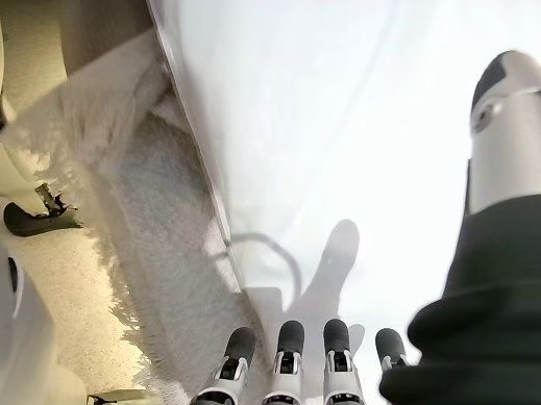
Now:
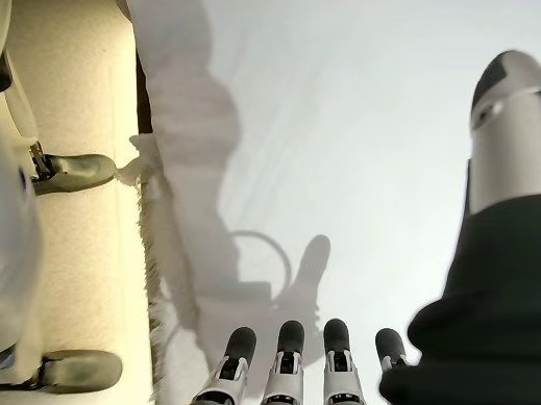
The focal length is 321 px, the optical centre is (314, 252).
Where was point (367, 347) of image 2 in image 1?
hidden
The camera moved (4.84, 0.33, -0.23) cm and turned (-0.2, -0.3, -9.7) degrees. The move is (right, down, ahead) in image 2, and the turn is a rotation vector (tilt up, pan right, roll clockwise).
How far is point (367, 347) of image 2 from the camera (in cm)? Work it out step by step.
Same point in image 1: hidden, so can't triangulate
Estimated depth: about 22.5 cm
